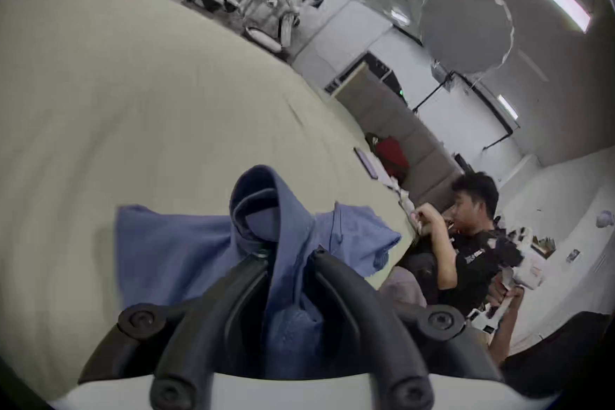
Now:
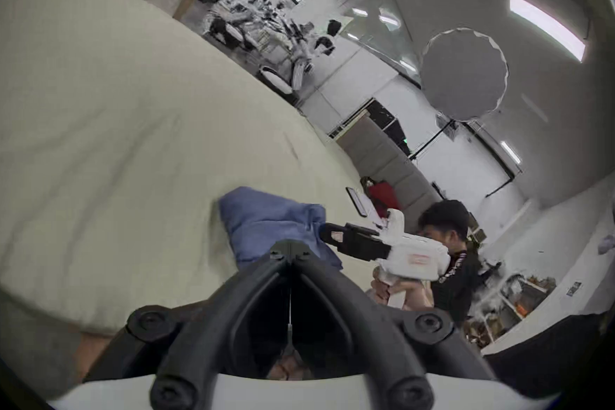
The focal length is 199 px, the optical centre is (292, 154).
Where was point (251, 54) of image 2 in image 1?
[234, 15]
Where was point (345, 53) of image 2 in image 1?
[334, 5]
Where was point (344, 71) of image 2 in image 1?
[334, 23]
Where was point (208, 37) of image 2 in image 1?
[186, 3]
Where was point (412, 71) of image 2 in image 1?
[404, 23]
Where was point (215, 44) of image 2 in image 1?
[194, 9]
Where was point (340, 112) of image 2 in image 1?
[334, 66]
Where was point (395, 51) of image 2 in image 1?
[385, 2]
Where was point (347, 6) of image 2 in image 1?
out of view
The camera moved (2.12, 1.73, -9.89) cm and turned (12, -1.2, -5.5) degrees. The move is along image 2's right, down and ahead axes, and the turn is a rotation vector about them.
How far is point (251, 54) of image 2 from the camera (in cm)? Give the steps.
In image 1: (234, 15)
Lens distortion: too large to triangulate
Depth by eye ≈ 452.1 cm
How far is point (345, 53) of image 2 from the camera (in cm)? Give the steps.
In image 1: (334, 5)
Lens distortion: too large to triangulate
Depth by eye ≈ 351.4 cm
